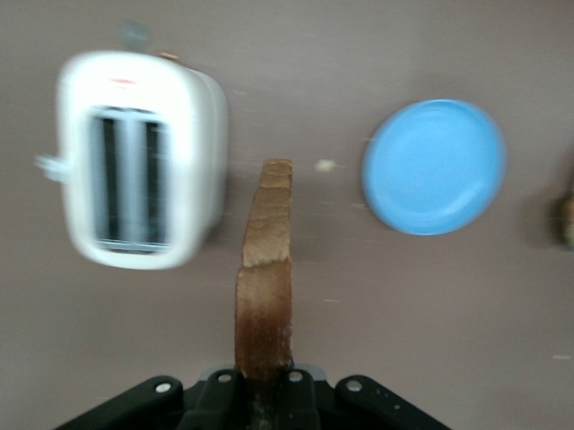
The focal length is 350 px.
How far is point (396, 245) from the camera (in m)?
0.560
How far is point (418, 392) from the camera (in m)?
0.653
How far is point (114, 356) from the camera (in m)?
0.593
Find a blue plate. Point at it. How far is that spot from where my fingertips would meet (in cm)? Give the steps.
Where the fingertips would meet: at (268, 350), depth ≈ 16.4 cm
Blue plate: at (435, 160), depth ≈ 51.4 cm
Forward = object depth − fingertip depth = 51.4 − 16.4 = 35.0 cm
Right of the fingertips ≈ 22.6 cm
Down from the fingertips ≈ -14.9 cm
Straight-line distance = √(forward² + right² + down²) = √(35.0² + 22.6² + (-14.9)²) = 44.2 cm
